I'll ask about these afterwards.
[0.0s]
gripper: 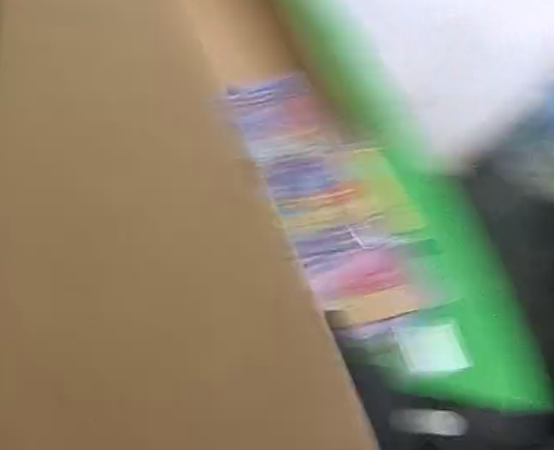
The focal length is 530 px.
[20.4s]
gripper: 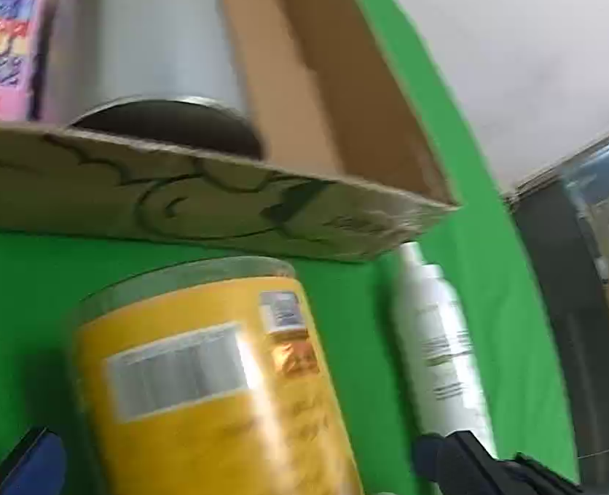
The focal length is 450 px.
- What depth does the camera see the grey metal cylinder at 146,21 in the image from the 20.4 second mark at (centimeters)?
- 14cm.
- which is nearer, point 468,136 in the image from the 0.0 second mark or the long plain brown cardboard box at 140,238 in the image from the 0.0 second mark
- The long plain brown cardboard box at 140,238 in the image from the 0.0 second mark.
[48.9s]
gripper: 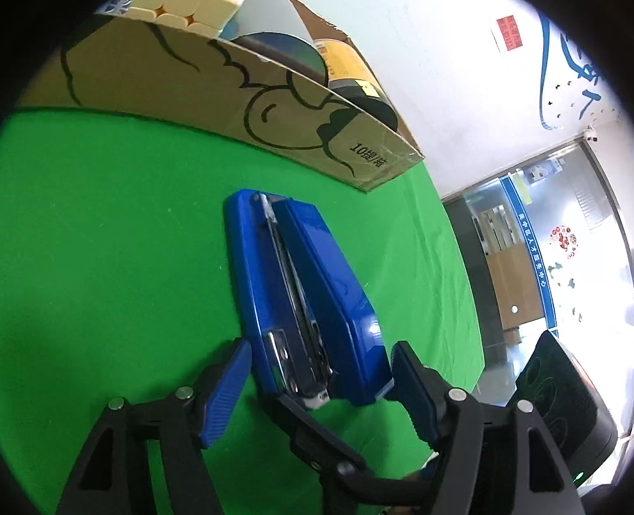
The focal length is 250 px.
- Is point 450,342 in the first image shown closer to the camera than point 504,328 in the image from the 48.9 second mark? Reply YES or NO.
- YES.
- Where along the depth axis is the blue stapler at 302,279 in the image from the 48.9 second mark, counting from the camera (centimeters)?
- 13cm.
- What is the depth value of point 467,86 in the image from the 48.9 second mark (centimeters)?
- 97cm.
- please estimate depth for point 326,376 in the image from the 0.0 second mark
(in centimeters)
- 8cm.
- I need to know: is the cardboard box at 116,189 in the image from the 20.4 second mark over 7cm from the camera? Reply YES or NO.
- YES.
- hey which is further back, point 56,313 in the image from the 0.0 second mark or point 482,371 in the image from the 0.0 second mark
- Point 482,371 in the image from the 0.0 second mark.
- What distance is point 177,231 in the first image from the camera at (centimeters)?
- 9cm.
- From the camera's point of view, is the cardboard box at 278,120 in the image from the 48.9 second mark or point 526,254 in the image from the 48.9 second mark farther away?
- Point 526,254 in the image from the 48.9 second mark.
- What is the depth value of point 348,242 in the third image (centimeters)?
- 23cm.
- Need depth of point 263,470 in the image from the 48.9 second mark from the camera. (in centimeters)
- 10cm.
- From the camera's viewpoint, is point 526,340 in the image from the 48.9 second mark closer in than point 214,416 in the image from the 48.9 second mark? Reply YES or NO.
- NO.
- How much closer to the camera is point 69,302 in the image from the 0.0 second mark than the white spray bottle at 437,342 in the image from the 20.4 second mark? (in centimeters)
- 20cm.
